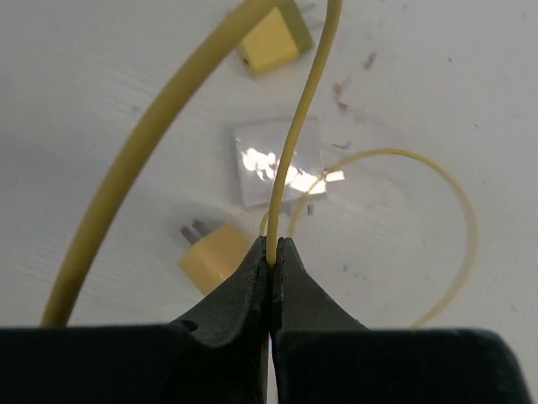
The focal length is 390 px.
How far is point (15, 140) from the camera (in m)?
0.24
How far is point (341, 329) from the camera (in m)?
0.07
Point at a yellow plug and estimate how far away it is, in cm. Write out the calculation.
Location: (279, 38)
Opposite edges: (239, 55), (304, 22)
Apparent size = sqrt((304 - 239)^2 + (55 - 22)^2) = 73 px
Actual size: about 4.7 cm
Distance = focal length * actual size / apparent size = 390 * 4.7 / 73 = 25.1 cm
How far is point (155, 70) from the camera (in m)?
0.26
